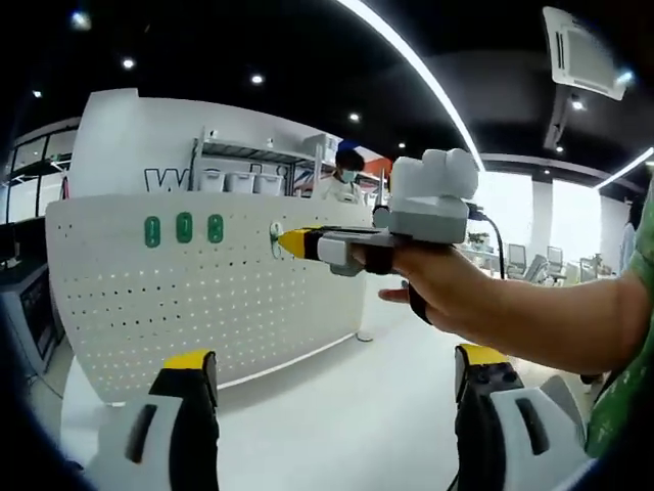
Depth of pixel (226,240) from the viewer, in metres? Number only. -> 0.316
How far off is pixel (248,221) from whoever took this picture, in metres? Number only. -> 0.339
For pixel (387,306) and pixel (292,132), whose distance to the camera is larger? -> pixel (292,132)
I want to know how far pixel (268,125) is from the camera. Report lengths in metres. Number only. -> 2.659
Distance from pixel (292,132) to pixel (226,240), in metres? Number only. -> 3.241
